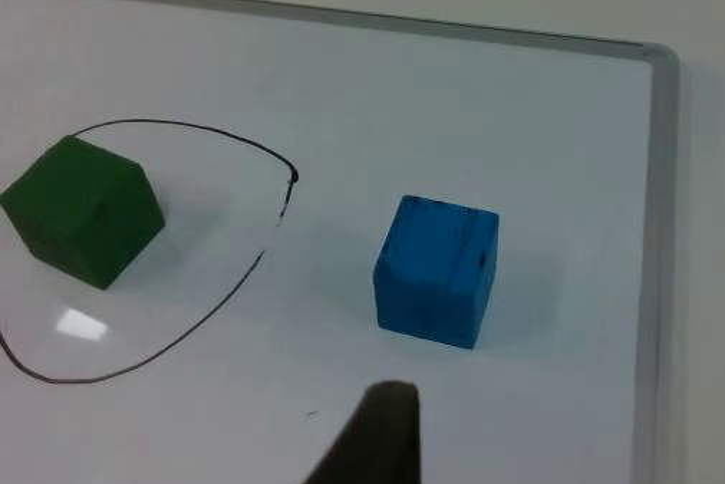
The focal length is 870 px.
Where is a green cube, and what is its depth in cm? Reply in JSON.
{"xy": [81, 210], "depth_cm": 41.8}
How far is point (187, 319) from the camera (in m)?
0.437
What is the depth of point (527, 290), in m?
0.445
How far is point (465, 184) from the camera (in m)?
0.492
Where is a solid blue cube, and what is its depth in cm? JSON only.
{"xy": [438, 272], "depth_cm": 39.3}
